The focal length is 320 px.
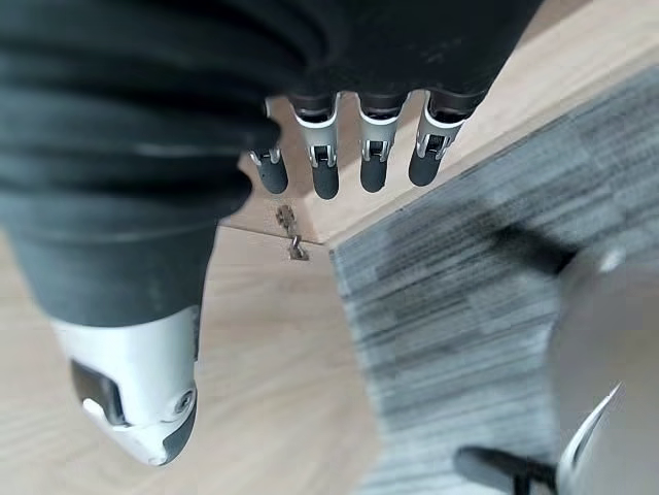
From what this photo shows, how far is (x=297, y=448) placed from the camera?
475mm

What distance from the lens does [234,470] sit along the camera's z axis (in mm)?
372

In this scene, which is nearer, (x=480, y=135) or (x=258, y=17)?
(x=258, y=17)

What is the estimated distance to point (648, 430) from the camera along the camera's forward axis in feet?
0.501

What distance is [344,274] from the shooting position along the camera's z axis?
2.261 feet

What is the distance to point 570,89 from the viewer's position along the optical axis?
1.523 ft

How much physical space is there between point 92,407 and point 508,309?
602mm

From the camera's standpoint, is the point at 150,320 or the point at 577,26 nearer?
the point at 150,320

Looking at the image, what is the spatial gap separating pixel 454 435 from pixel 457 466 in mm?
52

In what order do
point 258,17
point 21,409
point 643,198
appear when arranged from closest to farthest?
point 258,17
point 21,409
point 643,198

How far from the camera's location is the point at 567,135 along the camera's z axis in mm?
514

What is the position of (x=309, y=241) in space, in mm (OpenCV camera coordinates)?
(-10, -42, 621)

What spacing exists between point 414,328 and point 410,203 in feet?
0.788

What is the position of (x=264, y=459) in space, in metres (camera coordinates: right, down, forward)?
(-0.065, 0.251, 0.416)

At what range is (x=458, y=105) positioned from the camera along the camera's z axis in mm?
113

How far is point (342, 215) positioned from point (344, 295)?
0.173m

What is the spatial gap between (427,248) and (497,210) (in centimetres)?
13.0

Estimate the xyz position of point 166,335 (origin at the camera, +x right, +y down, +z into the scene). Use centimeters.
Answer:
(-3.1, 1.5, 6.7)

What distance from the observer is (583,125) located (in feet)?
1.656

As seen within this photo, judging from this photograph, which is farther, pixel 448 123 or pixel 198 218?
pixel 448 123

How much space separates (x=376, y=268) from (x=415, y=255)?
8.2 cm

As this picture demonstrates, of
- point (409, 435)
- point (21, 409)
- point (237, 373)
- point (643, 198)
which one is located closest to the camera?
point (21, 409)

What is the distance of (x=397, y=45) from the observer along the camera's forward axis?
0.200 ft
